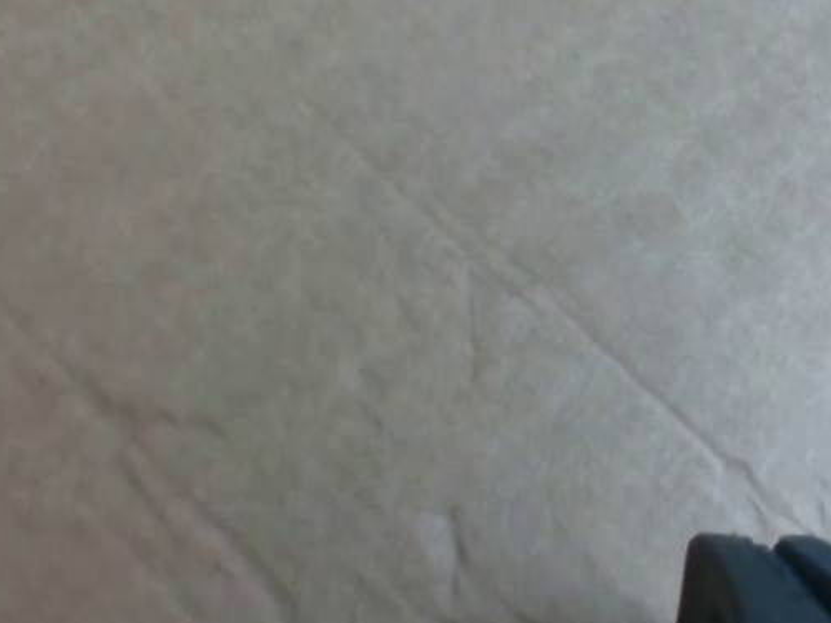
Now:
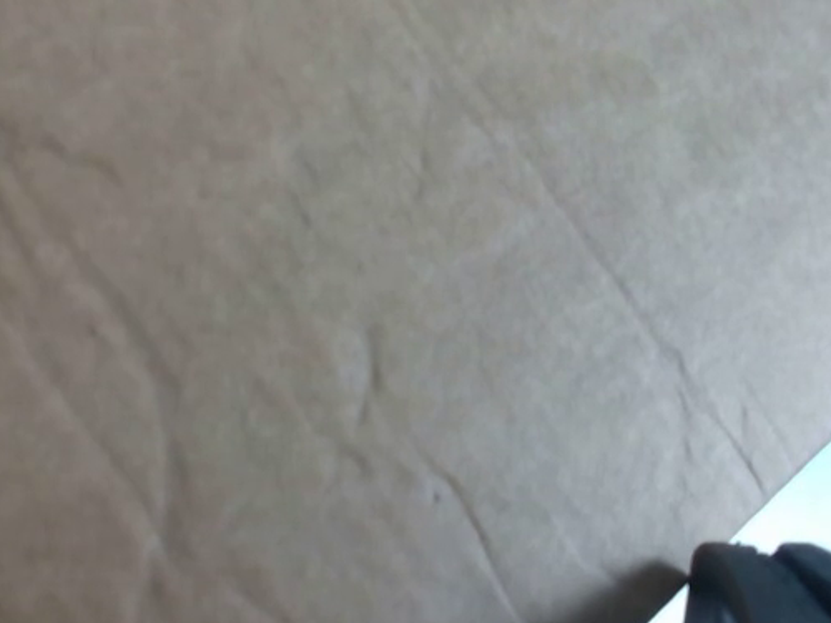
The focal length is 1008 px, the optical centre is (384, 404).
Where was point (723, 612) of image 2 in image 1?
on the gripper
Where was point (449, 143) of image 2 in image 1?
[494, 321]
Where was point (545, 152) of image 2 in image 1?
[585, 304]
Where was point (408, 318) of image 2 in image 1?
[481, 491]
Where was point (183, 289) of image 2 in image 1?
[286, 513]
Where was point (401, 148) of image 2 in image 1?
[452, 338]
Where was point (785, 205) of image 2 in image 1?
[830, 292]
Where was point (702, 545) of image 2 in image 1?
moved
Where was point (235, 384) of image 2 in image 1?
[340, 587]
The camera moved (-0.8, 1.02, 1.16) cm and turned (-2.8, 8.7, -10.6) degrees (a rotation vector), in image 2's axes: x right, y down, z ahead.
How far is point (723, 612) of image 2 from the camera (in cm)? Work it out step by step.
In image 1: it moves with the camera, so can't triangulate
Depth by eye ≈ 8.2 cm
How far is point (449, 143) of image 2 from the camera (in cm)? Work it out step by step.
In image 1: (494, 321)
Lens distortion: small
Corrected for the turn = (494, 321) rotated by (2.8, -8.7, 10.6) degrees = (359, 280)
Disparity in y = 280 − 143 = 137 px
Pixels from centre = 280 − 404 = -124 px
Depth = (focal length × move down − pixels from centre × move ahead) ÷ disparity = (1008 × 1.02 − (-124) × 1.16) ÷ 137 = (1028.16 − (-143.84)) ÷ 137 = 1172 ÷ 137 = 8.6 cm
